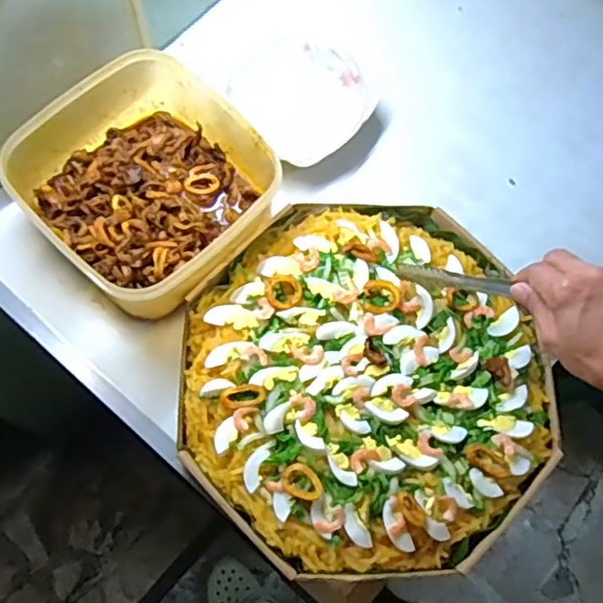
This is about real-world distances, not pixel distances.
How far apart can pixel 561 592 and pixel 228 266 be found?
1083 mm

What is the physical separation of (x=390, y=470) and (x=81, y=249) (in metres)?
0.371

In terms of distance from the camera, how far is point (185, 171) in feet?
2.218

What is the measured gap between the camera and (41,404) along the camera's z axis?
1.196 metres

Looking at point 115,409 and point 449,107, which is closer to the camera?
point 115,409

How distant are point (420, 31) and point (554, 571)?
108.7 centimetres

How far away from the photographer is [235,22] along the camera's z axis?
2.451 ft

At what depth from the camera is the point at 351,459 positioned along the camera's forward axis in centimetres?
54.8

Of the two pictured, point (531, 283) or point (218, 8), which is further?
point (218, 8)

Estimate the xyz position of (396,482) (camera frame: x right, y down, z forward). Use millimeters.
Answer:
(85, 164, 548)

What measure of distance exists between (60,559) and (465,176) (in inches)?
41.91

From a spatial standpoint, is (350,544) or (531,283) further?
(350,544)

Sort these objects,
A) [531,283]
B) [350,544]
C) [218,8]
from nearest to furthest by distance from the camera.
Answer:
[531,283] < [350,544] < [218,8]

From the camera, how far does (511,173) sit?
28.85 inches

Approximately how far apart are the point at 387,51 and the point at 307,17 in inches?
4.08

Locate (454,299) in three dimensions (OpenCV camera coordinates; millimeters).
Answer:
(152, -1, 613)

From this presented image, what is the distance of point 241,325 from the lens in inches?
23.12

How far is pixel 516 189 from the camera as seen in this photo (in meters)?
0.725

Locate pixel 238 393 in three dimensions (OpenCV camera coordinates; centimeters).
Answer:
(-5.7, 8.5, 55.9)

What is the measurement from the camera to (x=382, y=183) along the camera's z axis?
2.335 ft

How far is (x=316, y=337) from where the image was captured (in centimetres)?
58.6

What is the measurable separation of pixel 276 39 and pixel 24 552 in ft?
3.571

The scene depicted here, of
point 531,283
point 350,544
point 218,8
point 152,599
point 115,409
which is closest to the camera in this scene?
point 531,283
